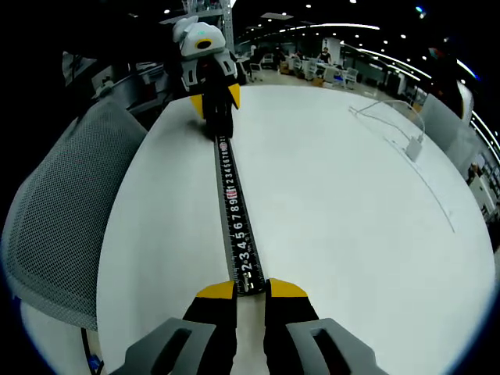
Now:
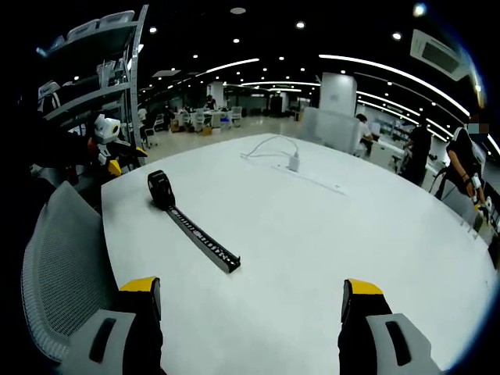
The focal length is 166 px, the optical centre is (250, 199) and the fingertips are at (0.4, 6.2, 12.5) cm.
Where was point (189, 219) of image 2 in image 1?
[235, 166]
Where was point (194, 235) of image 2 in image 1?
[224, 194]
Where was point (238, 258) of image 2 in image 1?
[262, 280]
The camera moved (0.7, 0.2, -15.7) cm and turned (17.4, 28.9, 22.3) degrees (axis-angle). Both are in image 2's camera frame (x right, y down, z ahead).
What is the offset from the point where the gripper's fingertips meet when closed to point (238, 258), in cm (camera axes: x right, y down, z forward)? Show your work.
In image 1: (262, 280)
Lens distortion: small
Corrected for the turn = (262, 280) rotated by (-17.4, -28.9, -22.3) degrees = (221, 366)
Parallax in y = 366 - 258 = 108 px
Pixels from centre = 366 - 199 = 167 px
Depth = (focal length · move down - pixels from centre · move ahead) / parallax = (166 · 0.2 - 167 · (-15.7)) / 108 = (33.2 - (-2621.9)) / 108 = 2655.1 / 108 = 24.6 cm
Right of the camera ≈ -1.8 cm
Down from the camera ≈ 9.1 cm
Offset = (right, down, depth) - fingertips = (-1.8, 9.1, 24.6) - (0.4, 6.2, 12.5) = (-2.2, 2.9, 12.1) cm
Between the fingers? no
